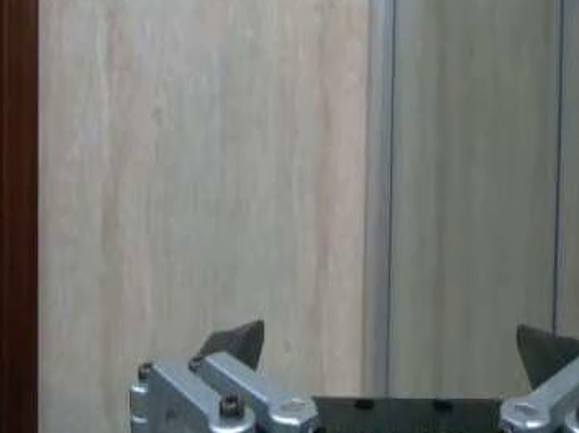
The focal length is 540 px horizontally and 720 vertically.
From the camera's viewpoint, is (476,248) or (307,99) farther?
(307,99)

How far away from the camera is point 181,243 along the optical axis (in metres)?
0.817

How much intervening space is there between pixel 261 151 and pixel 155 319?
0.241 meters

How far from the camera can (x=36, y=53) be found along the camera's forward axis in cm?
71.5

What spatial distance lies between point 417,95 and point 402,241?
18.4cm

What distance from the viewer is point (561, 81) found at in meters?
0.569

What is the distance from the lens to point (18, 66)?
71.1 centimetres

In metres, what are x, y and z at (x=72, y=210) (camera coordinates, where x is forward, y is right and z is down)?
(0.763, -0.288, -0.009)

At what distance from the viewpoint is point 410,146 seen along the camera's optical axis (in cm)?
85.9

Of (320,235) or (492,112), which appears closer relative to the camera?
(492,112)

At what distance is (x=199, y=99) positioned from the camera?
80.9cm

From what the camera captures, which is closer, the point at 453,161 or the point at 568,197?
the point at 568,197

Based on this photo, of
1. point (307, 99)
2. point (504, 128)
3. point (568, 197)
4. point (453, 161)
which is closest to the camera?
point (568, 197)

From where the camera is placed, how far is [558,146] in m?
0.575

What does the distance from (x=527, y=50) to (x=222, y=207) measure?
47.2cm

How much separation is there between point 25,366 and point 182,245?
0.732 ft

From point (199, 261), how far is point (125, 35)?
0.265 meters

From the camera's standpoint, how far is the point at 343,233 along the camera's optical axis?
91.4cm

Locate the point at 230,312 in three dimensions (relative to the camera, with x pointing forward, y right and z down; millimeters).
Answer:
(855, -89, 109)

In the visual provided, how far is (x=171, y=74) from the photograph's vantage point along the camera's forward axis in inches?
31.18

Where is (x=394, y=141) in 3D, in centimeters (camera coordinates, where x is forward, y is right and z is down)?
(88.8, 17.8, -9.6)

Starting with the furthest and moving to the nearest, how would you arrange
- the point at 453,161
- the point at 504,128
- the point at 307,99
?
the point at 307,99 > the point at 453,161 > the point at 504,128

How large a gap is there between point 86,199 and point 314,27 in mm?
392
